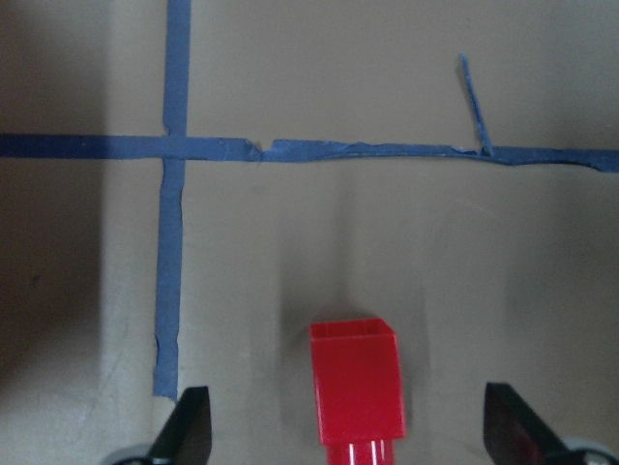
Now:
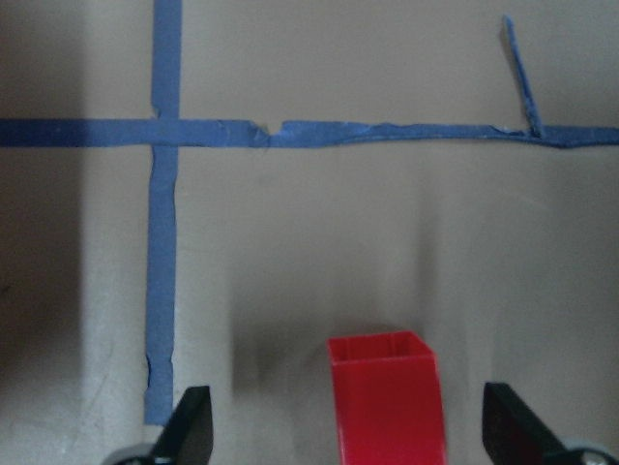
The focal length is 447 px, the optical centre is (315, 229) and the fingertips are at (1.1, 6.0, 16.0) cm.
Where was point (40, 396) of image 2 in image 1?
[63, 371]
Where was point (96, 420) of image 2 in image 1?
[111, 392]
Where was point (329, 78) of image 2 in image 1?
[312, 104]
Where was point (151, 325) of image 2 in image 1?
[160, 311]
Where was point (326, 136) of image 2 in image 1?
[310, 152]
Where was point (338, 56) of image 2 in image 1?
[321, 86]
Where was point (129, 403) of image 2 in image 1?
[140, 377]
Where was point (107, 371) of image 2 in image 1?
[122, 349]
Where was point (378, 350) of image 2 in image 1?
[351, 332]
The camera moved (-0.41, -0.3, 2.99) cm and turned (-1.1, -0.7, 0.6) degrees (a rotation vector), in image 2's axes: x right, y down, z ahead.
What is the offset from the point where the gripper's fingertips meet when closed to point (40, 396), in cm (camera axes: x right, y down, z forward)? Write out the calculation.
Same point in image 1: (63, 371)
Lens distortion: small
Corrected for the turn = (63, 371) rotated by (1.1, 0.7, -0.6) degrees = (73, 363)
Disparity in x = 73 - 40 = 33 px
Pixels from centre = 73 - 315 = -242 px
Depth = (focal length * move right - pixels from centre * move ahead) / disparity = (447 * (-0.41) - (-242) * 2.99) / 33 = (-183.27 - (-723.58)) / 33 = 540.31 / 33 = 16.4 cm
Right of the camera = (x - centre x) * depth / focal length = (40 - 315) * 16.4 / 447 = -10.1 cm
Down from the camera = (y - centre y) * depth / focal length = (396 - 229) * 16.4 / 447 = 6.1 cm
From the fingertips = (right, down, depth) - fingertips = (-10.1, 6.1, 16.4) - (1.1, 6.0, 16.0) = (-11.2, 0.1, 0.4) cm
Between the fingers? no
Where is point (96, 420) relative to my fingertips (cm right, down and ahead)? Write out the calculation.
Same point in image 1: (111, 392)
Lens distortion: small
Corrected for the turn = (111, 392) rotated by (1.1, 0.7, -0.6) degrees = (121, 384)
Disparity in y = 384 - 420 = -36 px
Pixels from centre = 384 - 229 = 155 px
Depth = (focal length * move down - pixels from centre * move ahead) / disparity = (447 * (-0.3) - 155 * 2.99) / (-36) = (-134.1 - 463.45) / (-36) = -597.55 / (-36) = 16.6 cm
Right of the camera = (x - centre x) * depth / focal length = (96 - 315) * 16.6 / 447 = -8.1 cm
Down from the camera = (y - centre y) * depth / focal length = (420 - 229) * 16.6 / 447 = 7.1 cm
From the fingertips = (right, down, depth) - fingertips = (-8.1, 7.1, 16.6) - (1.1, 6.0, 16.0) = (-9.2, 1.1, 0.6) cm
Between the fingers? no
